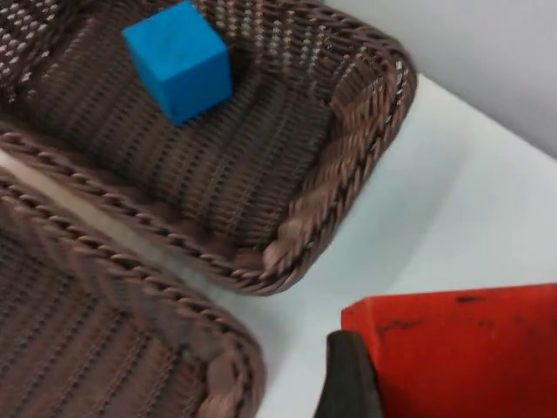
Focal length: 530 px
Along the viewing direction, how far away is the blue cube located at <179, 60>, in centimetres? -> 34
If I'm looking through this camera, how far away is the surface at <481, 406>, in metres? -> 0.10
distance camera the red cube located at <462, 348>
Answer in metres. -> 0.10
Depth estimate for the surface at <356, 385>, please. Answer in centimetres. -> 9
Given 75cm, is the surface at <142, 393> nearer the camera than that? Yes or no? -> yes
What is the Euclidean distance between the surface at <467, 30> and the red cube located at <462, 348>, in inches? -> 13
